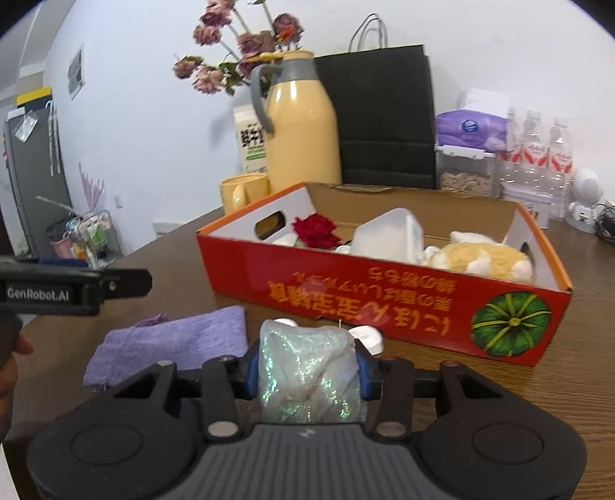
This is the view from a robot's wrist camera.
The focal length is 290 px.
How far back from the lens is the plush toy @ [480, 257]? A rough figure will do. Write numbers in words.
=> Nineteen centimetres.
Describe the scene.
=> A black gripper holds a shiny, translucent item above a brown wooden table. Behind it are a folded purple cloth and an upside-down red box holding a yellow and white plush, a dark red flower and a white object. Further back are a yellow jug, a yellow mug, a black paper bag, dried flowers and some clear bottles against a white wall.
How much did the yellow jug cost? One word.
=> Unknown
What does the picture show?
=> A black gripper holds a shiny, translucent item over a wooden table with a red box, a purple cloth and various household things.
Please compare point [156, 247] and point [151, 76] and say which is nearer to the camera.
=> Point [156, 247].
